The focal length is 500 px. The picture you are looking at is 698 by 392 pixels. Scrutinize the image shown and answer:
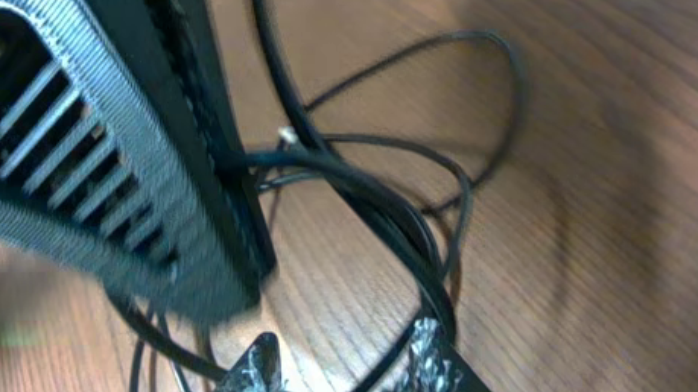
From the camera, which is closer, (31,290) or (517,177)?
(517,177)

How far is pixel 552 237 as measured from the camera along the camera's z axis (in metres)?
0.207

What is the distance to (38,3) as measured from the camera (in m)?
0.070

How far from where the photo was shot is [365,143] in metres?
0.266

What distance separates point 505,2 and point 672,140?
11.2 cm

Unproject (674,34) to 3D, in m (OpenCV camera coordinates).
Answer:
(0.143, -0.071, 0.219)

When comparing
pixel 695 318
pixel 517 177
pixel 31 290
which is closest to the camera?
pixel 695 318

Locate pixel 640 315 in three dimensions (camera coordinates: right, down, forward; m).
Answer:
(0.108, 0.044, 0.183)

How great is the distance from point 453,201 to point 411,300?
0.164ft

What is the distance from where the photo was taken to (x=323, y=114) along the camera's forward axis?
286 mm

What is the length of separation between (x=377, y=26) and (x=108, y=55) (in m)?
0.241

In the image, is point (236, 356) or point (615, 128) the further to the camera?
point (236, 356)

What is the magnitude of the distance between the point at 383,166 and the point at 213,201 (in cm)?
17.1

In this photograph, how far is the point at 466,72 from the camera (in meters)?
0.257

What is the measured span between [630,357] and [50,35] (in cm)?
19.9

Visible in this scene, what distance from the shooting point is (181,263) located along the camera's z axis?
0.299ft

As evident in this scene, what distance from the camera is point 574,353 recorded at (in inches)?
7.37

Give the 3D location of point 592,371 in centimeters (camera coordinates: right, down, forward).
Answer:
(9.0, 6.5, 18.3)

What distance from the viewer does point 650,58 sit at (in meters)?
0.220

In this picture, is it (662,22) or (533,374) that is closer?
(533,374)

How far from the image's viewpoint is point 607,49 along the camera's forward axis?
230 millimetres

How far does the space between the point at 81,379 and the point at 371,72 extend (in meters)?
0.249

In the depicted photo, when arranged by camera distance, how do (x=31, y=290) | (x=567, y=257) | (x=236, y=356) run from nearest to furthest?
1. (x=567, y=257)
2. (x=236, y=356)
3. (x=31, y=290)
